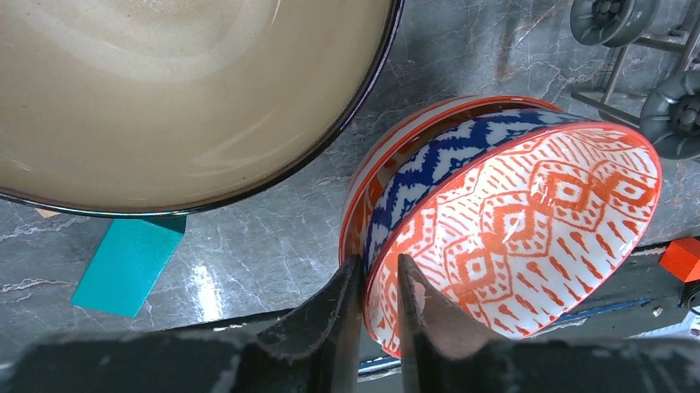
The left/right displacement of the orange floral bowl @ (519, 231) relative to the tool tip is 2.7 inches to the right.
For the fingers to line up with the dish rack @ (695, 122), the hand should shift 4.2 inches to the right.
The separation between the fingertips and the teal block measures 3.7 inches.
